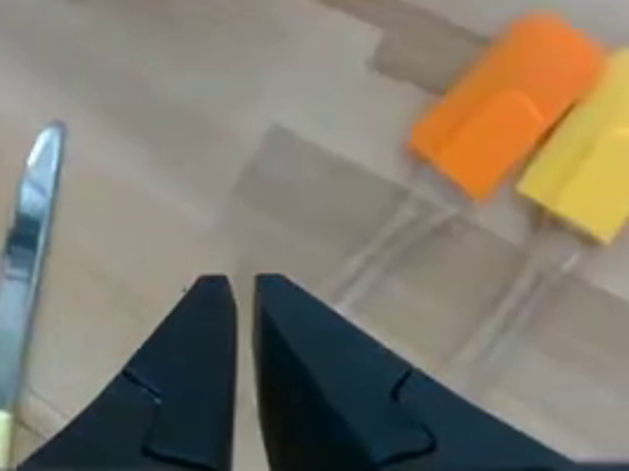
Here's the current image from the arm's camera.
The z-distance from the camera to the orange spatula at (510, 107) is 25.2 centimeters.
Going straight from the orange spatula at (510, 107) to the spot at pixel (432, 107) covers 2.4 centimeters.
The distance from the camera to the spot at pixel (594, 262) exceeds that to the spot at pixel (316, 439) by 17.8 centimeters.
From the viewpoint of this photo, the spot at pixel (601, 389) is 25.7 centimeters away.
From the lens, the spot at pixel (352, 283) is about 26.5 centimeters away.
distance from the spot at pixel (392, 321) to the spot at pixel (123, 166) is roughly 10.8 centimeters
